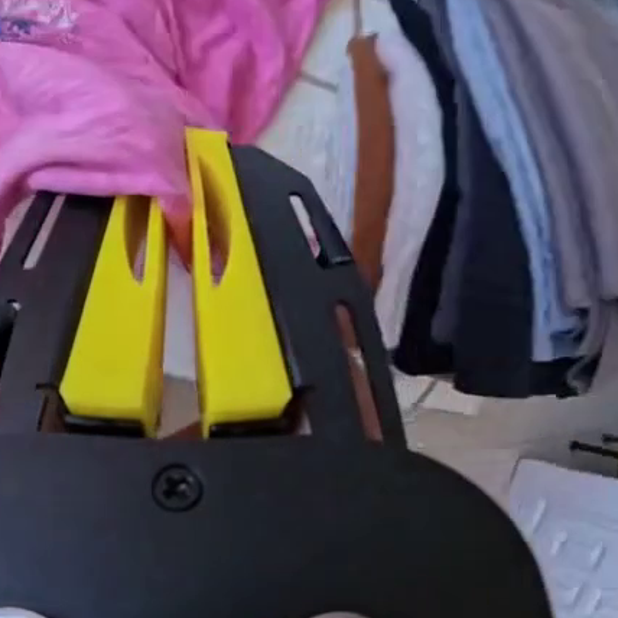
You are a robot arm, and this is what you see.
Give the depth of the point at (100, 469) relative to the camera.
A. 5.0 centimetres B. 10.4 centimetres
A
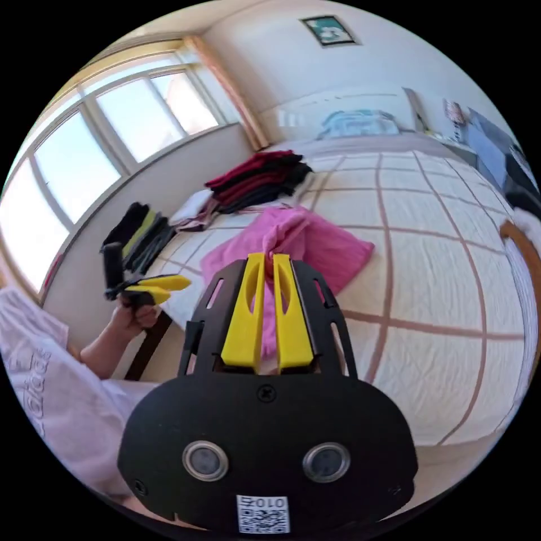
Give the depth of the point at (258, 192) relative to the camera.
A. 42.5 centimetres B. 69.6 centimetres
A
